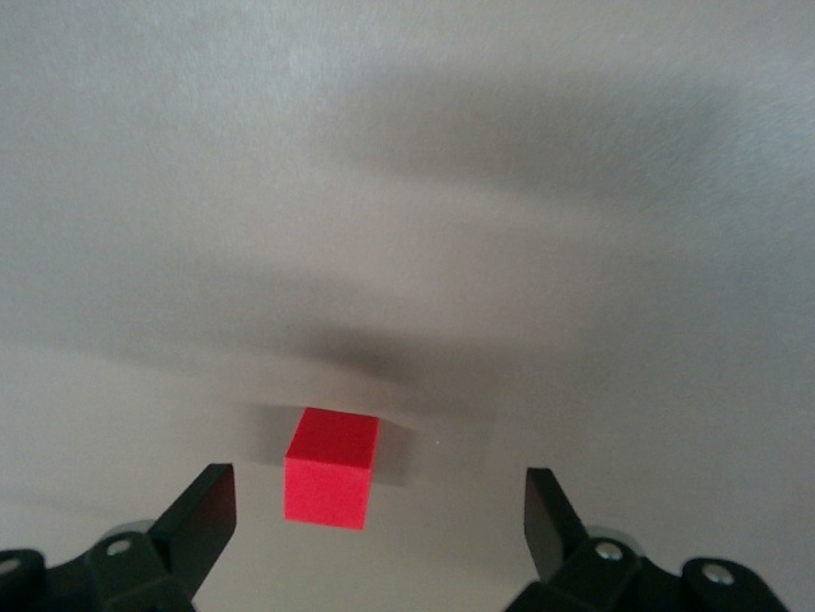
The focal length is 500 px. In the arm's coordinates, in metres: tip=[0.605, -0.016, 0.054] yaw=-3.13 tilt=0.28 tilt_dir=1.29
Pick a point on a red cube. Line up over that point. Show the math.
Red cube: at (329, 455)
Going straight down, the gripper lands at: (398, 408)
Offset right in the picture ~ -0.024 m
Offset up in the picture ~ -0.006 m
Picture right, in the arm's axes = (cos(yaw), sin(yaw)) = (cos(-3.13), sin(-3.13)) = (-1.000, -0.012)
Picture up, in the arm's axes = (-sin(yaw), cos(yaw)) = (0.012, -1.000)
Move = offset right * picture right + offset up * picture up = -0.024 * (-1.000, -0.012) + (-0.006) * (0.012, -1.000) = (0.024, 0.006) m
Goal = tip + move = (0.605, -0.016) + (0.024, 0.006) = (0.629, -0.010) m
Length of the move = sqrt(0.024**2 + 0.006**2) = 0.025 m
Already lined up (within 0.02 m)? 0.025 >= 0.02, so no
